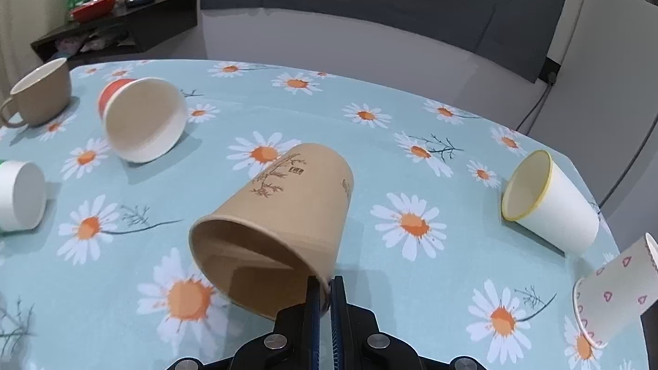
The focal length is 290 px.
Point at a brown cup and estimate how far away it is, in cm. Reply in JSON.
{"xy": [276, 233], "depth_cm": 9.7}
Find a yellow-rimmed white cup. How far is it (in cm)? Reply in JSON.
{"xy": [540, 197], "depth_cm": 17.3}
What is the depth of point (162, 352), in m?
0.12
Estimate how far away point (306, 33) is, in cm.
77.1
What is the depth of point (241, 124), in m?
0.26
